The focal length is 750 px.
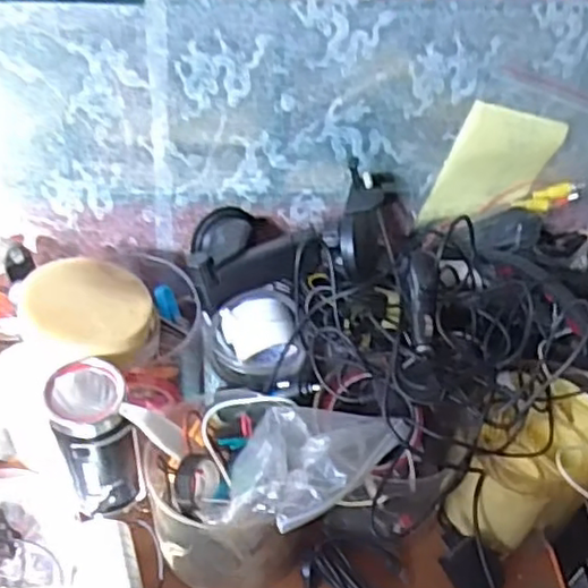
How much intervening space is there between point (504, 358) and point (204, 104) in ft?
1.002

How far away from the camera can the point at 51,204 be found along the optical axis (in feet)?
2.092

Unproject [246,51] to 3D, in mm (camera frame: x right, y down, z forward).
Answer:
(-36, -172, 582)

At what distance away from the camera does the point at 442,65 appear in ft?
1.997

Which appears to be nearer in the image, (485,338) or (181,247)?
(485,338)

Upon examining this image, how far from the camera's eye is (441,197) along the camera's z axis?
68.5 cm

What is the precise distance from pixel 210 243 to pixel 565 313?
11.83 inches

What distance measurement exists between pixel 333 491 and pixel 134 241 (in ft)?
0.990

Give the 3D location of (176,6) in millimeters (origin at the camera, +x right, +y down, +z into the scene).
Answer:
(-82, -194, 555)

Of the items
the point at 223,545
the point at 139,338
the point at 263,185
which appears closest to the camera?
the point at 223,545

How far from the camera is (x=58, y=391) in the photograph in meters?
0.524

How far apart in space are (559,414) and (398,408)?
151 mm

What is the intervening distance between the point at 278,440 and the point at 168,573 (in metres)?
0.148

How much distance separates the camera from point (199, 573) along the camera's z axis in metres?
0.569

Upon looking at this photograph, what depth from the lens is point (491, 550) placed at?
0.598 m

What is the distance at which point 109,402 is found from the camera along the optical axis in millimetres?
538

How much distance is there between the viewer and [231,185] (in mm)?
653

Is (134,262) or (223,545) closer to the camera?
(223,545)

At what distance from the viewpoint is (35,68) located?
1.863 feet

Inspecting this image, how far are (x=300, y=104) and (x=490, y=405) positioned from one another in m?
0.275

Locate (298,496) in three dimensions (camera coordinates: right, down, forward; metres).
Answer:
(0.003, 0.142, 0.507)

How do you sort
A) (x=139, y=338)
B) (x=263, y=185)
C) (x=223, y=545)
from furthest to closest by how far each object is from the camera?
(x=263, y=185), (x=139, y=338), (x=223, y=545)

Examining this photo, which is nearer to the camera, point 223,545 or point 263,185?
point 223,545
